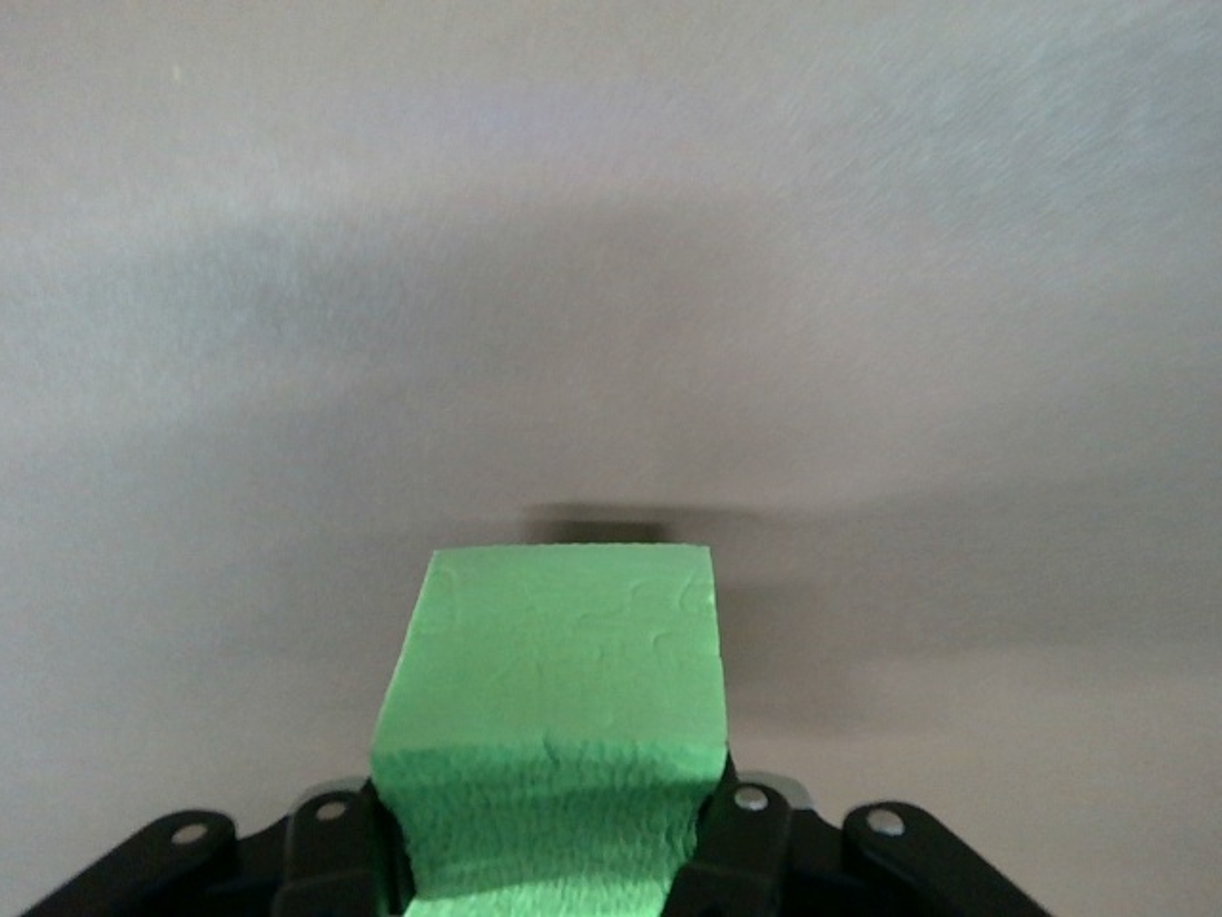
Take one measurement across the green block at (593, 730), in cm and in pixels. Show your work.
True span ≈ 5.5 cm
Edges: (377, 730), (724, 730)
Span in pixels = 724 − 377 = 347 px
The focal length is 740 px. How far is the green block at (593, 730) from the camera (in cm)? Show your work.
Distance = focal length × true span / span in pixels = 740 × 5.5 / 347 = 11.7 cm
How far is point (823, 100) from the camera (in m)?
0.149
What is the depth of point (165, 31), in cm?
15.8
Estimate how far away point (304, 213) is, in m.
0.168
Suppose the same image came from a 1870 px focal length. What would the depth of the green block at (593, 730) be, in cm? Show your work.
Distance = focal length × true span / span in pixels = 1870 × 5.5 / 347 = 29.6 cm
